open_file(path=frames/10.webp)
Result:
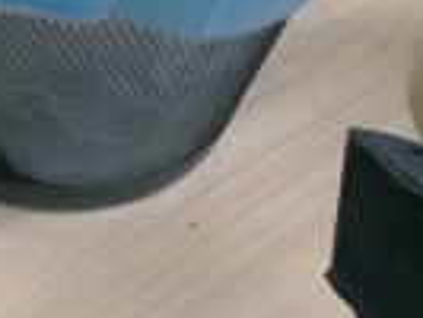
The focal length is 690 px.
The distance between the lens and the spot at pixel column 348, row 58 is 16.2 inches.
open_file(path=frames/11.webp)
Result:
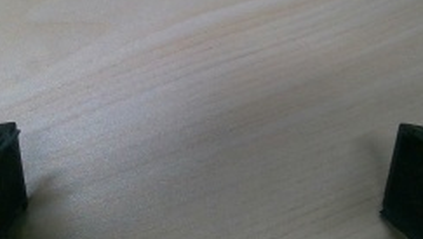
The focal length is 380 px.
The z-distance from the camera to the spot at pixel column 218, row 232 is 3.9 inches.
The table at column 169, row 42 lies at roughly 4.8 inches from the camera.
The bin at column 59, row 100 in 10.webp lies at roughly 9.6 inches from the camera.
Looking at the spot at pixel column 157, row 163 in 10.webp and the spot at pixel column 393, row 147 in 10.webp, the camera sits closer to the spot at pixel column 393, row 147 in 10.webp.
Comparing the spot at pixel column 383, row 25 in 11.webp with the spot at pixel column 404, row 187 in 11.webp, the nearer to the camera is the spot at pixel column 404, row 187 in 11.webp.
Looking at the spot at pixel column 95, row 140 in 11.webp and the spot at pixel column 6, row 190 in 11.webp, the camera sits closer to the spot at pixel column 6, row 190 in 11.webp.
